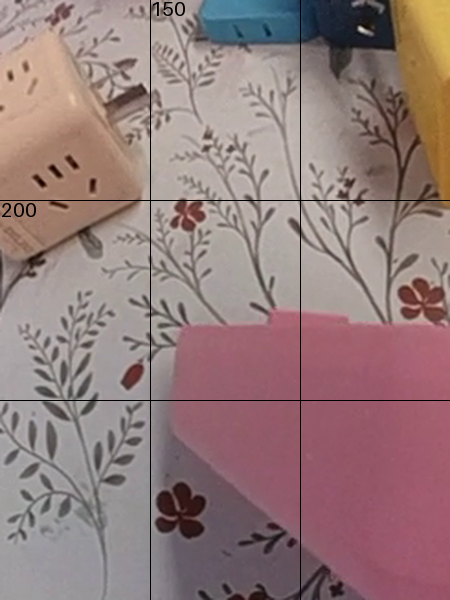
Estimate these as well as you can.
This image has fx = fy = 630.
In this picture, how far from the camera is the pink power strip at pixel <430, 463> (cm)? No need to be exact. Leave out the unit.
6

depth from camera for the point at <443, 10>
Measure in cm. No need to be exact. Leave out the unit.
16

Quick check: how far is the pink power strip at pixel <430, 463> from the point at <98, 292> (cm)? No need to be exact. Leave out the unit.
17

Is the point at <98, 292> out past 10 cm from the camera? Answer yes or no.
Yes.

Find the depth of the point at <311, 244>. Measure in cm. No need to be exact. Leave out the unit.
20

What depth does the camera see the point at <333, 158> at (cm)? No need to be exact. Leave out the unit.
22

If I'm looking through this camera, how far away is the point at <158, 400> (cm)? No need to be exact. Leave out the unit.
19

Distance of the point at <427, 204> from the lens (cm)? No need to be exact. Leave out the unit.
20

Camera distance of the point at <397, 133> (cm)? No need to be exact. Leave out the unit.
22

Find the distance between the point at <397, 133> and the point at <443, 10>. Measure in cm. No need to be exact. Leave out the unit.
6

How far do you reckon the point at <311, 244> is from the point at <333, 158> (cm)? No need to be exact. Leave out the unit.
4

